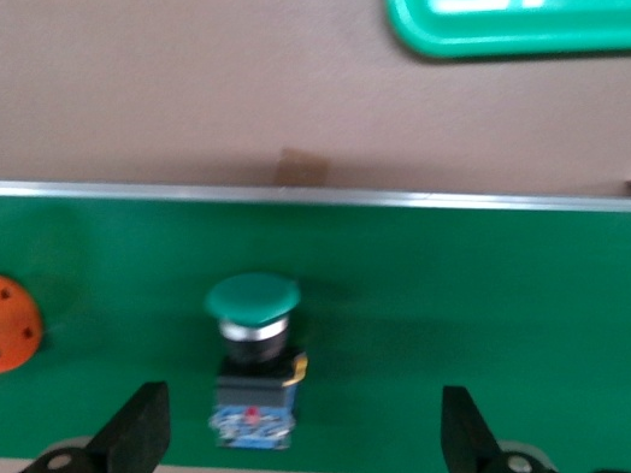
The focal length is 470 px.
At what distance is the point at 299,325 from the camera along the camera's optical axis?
22.6 centimetres

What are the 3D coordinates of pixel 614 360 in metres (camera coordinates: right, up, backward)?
(0.145, -0.060, -0.218)

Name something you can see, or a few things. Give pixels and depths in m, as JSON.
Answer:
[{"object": "green button", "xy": [254, 360], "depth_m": 0.207}]

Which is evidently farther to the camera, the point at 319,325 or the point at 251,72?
the point at 251,72

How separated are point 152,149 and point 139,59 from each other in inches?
2.01

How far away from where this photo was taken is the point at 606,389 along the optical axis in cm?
22.2

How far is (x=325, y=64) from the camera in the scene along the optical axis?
10.12 inches

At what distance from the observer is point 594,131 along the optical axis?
253mm

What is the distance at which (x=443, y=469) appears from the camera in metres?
0.241

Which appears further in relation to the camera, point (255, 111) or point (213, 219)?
point (255, 111)

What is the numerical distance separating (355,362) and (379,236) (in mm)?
66

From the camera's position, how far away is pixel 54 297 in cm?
23.3

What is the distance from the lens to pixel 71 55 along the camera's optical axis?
0.885 feet

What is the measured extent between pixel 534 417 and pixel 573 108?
0.167 m

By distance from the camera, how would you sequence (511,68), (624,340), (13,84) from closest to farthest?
(624,340) < (511,68) < (13,84)

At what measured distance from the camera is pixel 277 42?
0.257 metres

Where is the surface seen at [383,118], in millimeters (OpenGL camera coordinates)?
(39, 67, -262)

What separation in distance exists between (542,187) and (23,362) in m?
0.297
